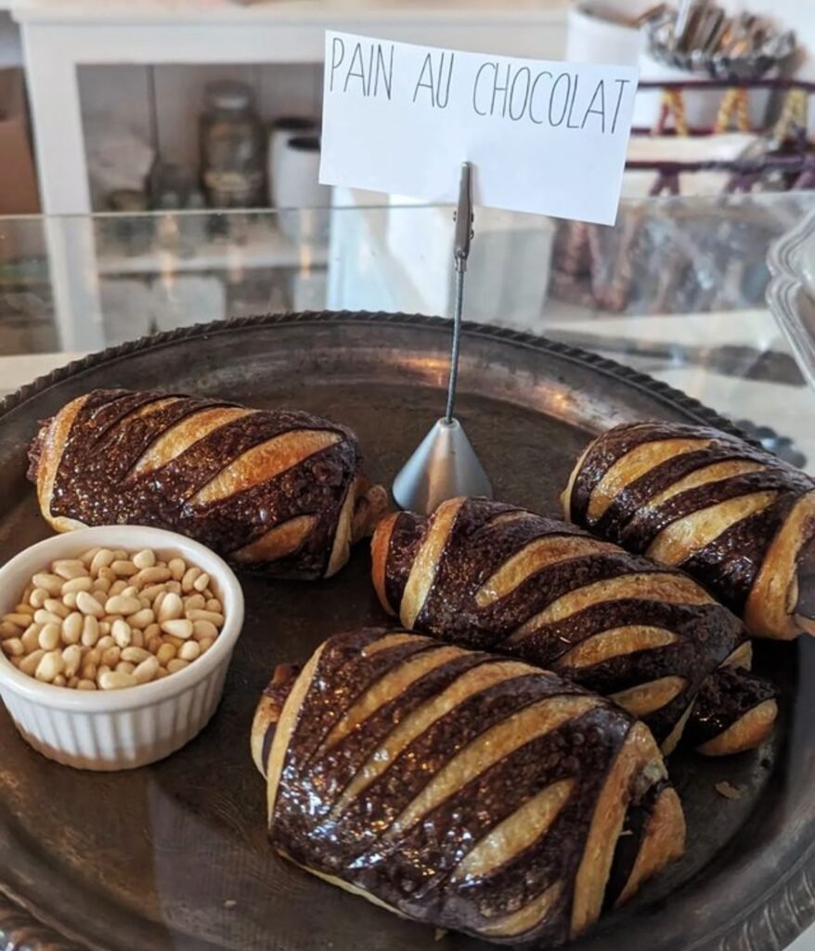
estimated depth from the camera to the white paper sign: 483 mm
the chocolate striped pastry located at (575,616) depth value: 441 mm
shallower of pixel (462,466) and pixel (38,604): pixel (38,604)
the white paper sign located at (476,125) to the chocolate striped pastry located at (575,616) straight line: 156 mm
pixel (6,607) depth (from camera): 450 mm
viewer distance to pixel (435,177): 494 mm
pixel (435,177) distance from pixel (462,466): 99 mm
